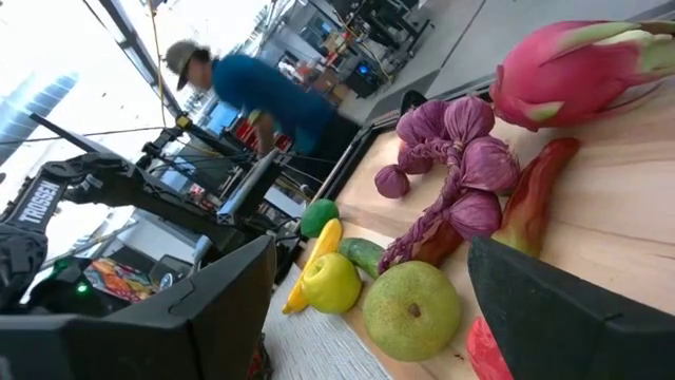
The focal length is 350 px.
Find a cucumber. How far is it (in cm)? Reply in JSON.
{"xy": [362, 251], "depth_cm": 43.0}
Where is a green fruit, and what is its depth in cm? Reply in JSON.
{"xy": [411, 304], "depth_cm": 26.6}
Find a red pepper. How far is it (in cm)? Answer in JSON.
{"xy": [441, 242], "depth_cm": 32.7}
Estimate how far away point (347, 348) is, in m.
0.38
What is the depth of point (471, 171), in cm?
28.7
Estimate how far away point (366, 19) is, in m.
3.32
